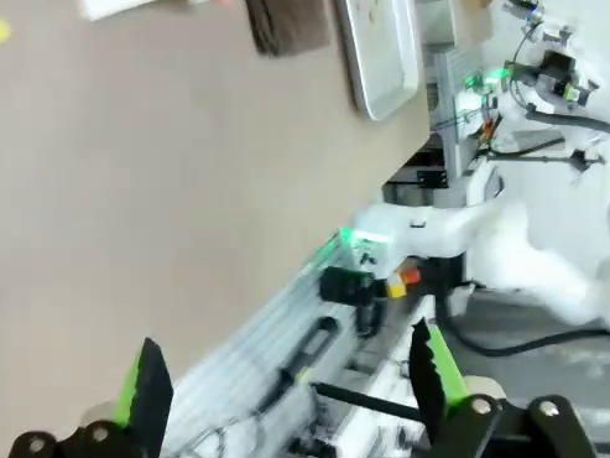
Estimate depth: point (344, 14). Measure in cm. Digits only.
63.7
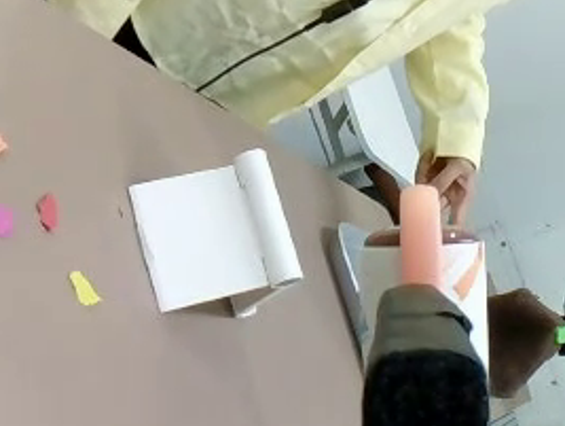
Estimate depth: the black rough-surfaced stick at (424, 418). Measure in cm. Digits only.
10.0
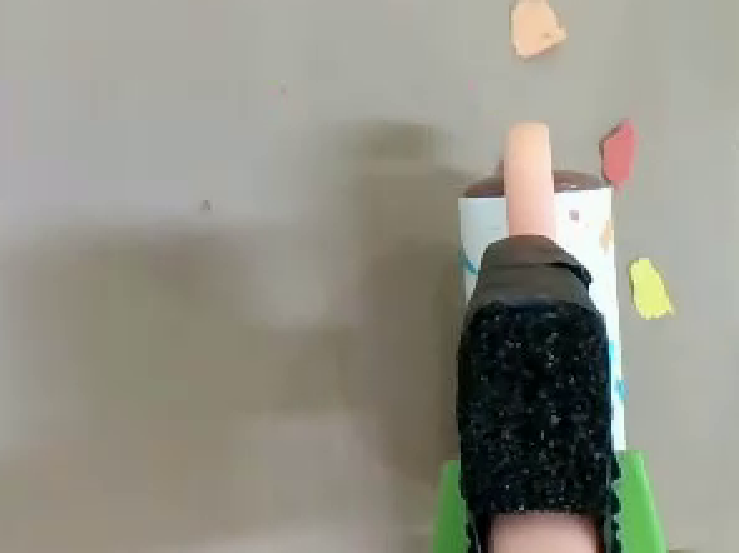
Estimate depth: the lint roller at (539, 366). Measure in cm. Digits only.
10.6
